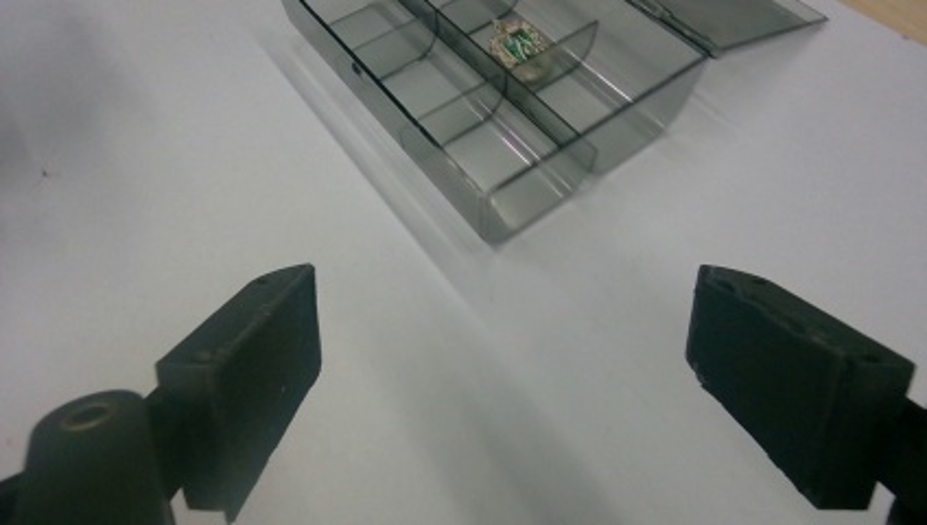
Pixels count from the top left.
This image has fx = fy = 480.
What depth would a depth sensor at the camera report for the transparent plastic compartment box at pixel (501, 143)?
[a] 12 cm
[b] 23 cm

[b]

